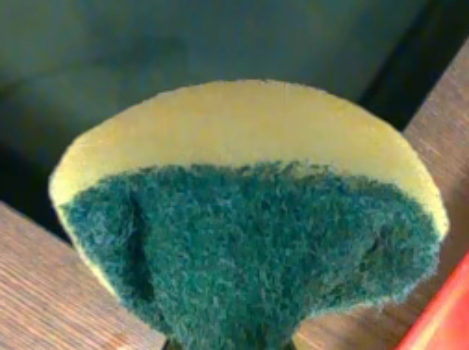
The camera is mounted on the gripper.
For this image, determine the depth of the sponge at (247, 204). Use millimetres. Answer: approx. 69 mm
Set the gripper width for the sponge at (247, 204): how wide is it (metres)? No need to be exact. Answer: approx. 0.04 m
